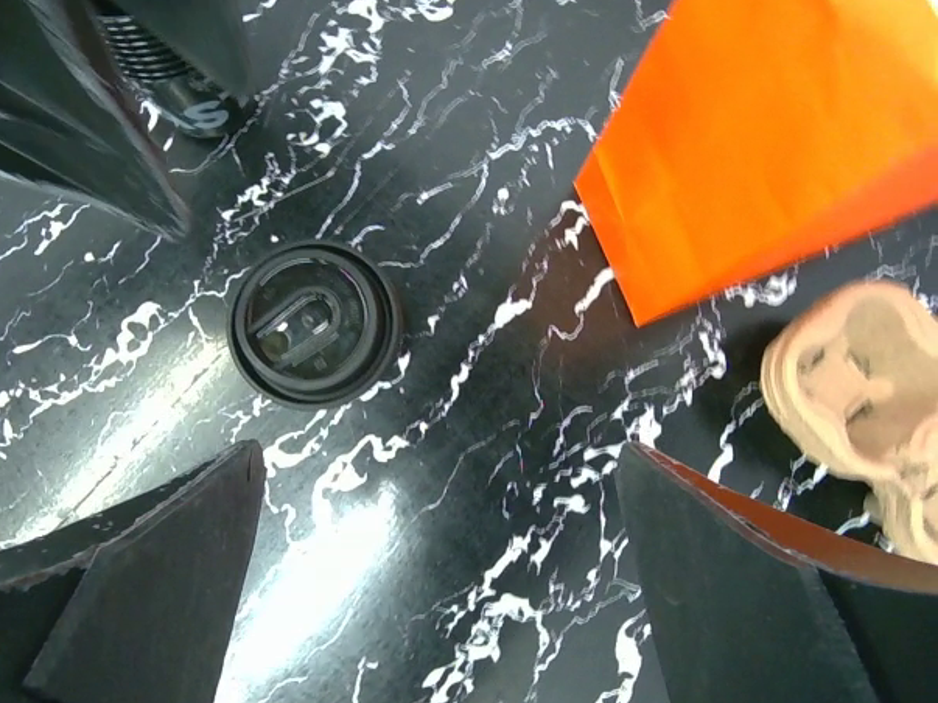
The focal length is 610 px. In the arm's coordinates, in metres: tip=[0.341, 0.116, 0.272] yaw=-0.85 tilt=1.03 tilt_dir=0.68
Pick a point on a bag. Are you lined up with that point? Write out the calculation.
Bag: pixel (770, 134)
Going straight down, the gripper lands at: (421, 466)
Offset right in the image ≈ 0.134 m
Offset up in the image ≈ 0.126 m
Image right, in the arm's axes = (cos(yaw), sin(yaw)) = (cos(-0.85), sin(-0.85)) = (0.660, -0.751)
Image up, in the arm's axes = (-sin(yaw), cos(yaw)) = (0.751, 0.660)
Move = offset right * image right + offset up * image up = 0.134 * (0.660, -0.751) + 0.126 * (0.751, 0.660) = (0.183, -0.017) m
Target = tip + move = (0.341, 0.116) + (0.183, -0.017) = (0.524, 0.099) m
Distance to move = sqrt(0.183^2 + (-0.017)^2) = 0.184 m
Lined up (within 0.02 m)? 0.184 >= 0.02, so no
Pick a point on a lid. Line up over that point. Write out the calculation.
Lid: pixel (318, 318)
Going straight down, the gripper lands at: (421, 466)
Offset right in the image ≈ -0.054 m
Offset up in the image ≈ 0.072 m
Image right, in the arm's axes = (cos(yaw), sin(yaw)) = (cos(-0.85), sin(-0.85)) = (0.660, -0.751)
Image up, in the arm's axes = (-sin(yaw), cos(yaw)) = (0.751, 0.660)
Move = offset right * image right + offset up * image up = -0.054 * (0.660, -0.751) + 0.072 * (0.751, 0.660) = (0.018, 0.088) m
Target = tip + move = (0.341, 0.116) + (0.018, 0.088) = (0.359, 0.204) m
Distance to move = sqrt(0.018^2 + 0.088^2) = 0.090 m
Already lined up (within 0.02 m)? 0.090 >= 0.02, so no
